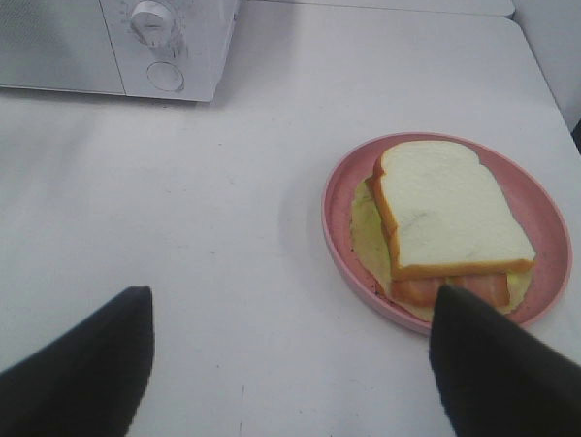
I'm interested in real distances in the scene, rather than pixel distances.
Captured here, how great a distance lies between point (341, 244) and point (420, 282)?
0.074 m

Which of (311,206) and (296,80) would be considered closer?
(311,206)

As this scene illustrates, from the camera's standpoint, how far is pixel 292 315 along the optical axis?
387mm

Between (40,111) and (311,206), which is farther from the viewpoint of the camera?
(40,111)

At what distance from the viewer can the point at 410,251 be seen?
368mm

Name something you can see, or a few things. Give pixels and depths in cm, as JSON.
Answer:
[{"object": "sandwich", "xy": [450, 223], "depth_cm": 38.0}, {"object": "pink plate", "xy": [339, 229], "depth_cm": 42.3}]

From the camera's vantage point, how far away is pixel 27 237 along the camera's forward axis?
0.423m

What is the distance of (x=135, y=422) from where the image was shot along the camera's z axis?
0.338 metres

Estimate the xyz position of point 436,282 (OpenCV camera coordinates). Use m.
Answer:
(0.113, 0.049, 0.378)

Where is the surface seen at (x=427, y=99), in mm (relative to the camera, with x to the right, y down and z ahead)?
(158, -137, 553)

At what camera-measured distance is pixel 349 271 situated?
1.272 ft

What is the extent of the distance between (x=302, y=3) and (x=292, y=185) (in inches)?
13.37

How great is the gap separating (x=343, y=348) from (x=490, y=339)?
289 millimetres

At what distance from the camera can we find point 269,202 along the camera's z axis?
454 mm

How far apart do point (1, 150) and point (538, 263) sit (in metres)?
0.508

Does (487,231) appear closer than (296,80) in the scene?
Yes

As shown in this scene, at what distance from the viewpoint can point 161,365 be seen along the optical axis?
0.360m

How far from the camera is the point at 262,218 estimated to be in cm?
44.3
